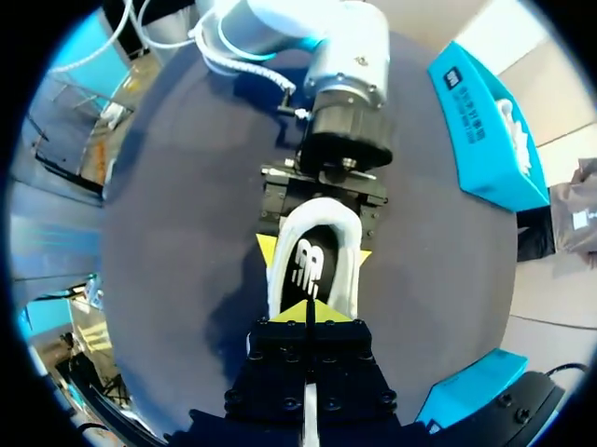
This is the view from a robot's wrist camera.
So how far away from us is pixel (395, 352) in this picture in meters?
0.245

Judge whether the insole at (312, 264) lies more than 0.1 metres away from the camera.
yes

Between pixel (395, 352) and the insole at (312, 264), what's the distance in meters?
0.210

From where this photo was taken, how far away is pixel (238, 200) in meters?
0.231

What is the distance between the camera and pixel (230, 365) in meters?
0.207

